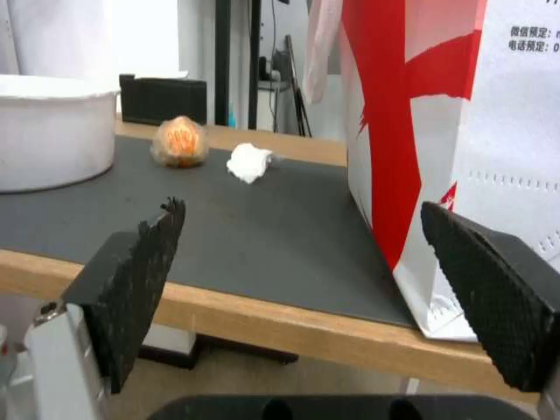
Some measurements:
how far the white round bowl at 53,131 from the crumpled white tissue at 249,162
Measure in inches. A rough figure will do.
Roughly 11in.
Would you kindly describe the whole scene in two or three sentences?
A robot gripper with two dark, textured fingers faces a table with a dark grey top and a light wooden edge. On the table are a round white container, a small orange item in clear wrapping, a crumpled white tissue, a black box-like object and a large white bag with red markings. Behind the table there are pale surfaces, dark vertical posts and some cables.
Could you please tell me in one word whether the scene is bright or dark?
Bright
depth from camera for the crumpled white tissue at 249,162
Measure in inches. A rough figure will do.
Roughly 20in.
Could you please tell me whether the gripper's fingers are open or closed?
The gripper's fingers are open, with a wide gap between them.
